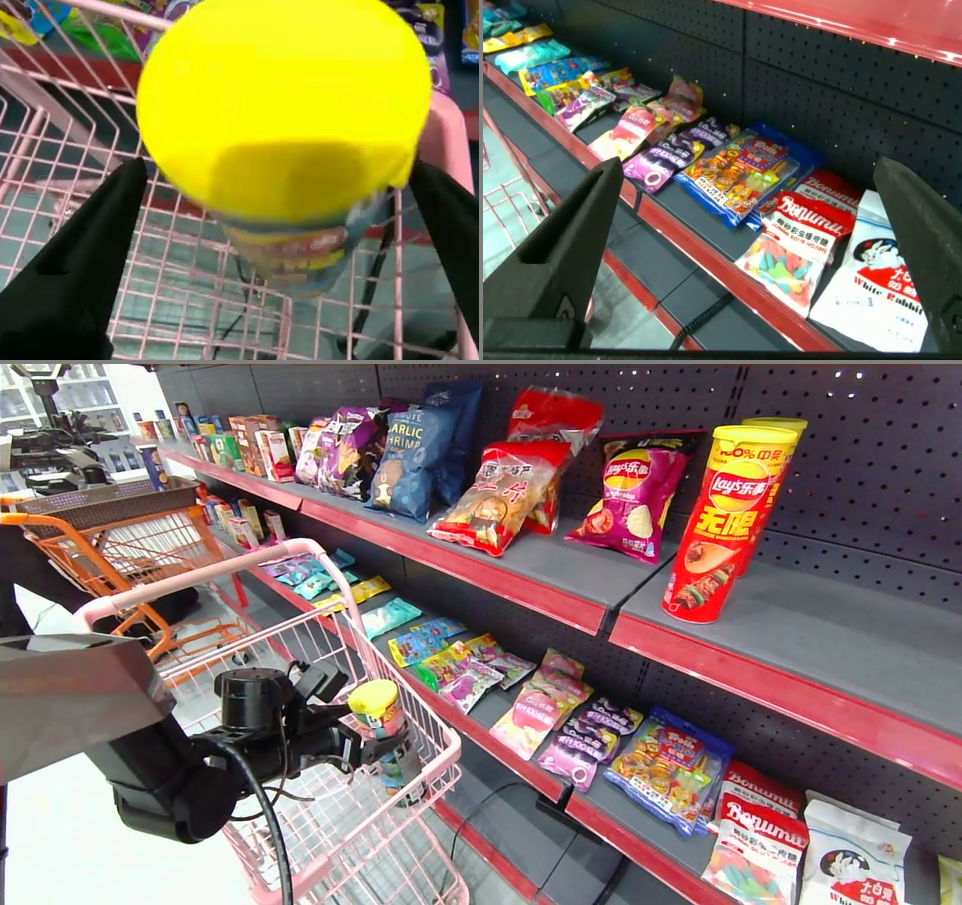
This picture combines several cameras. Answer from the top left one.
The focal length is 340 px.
- additional distance point column 423, row 20 beyond point column 231, row 105: 39.3 cm
- additional distance point column 60, row 14 beyond point column 231, row 107: 38.3 cm
- additional distance point column 473, row 19 beyond point column 443, row 142: 27.6 cm
- viewer distance to point column 443, row 151: 17.6 cm
